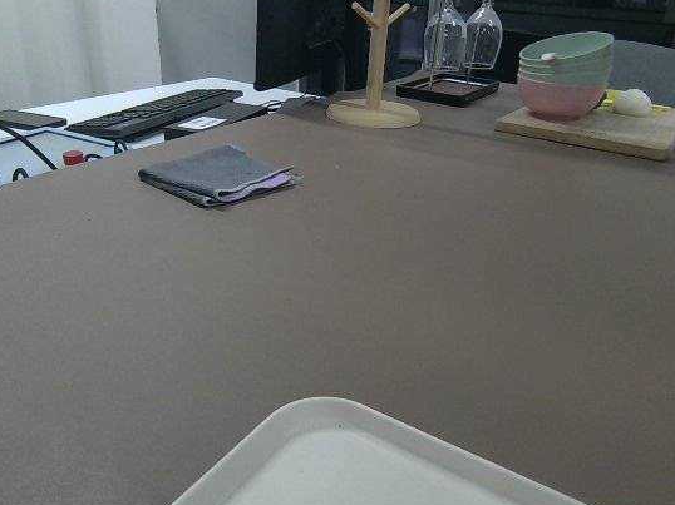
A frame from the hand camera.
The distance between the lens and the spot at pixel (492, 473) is 0.26 meters.
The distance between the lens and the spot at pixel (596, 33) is 0.90 meters.
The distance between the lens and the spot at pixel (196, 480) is 0.26 meters.
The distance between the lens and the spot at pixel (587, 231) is 0.55 meters.
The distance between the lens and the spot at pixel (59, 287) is 0.41 meters.
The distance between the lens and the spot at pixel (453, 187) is 0.64 meters.
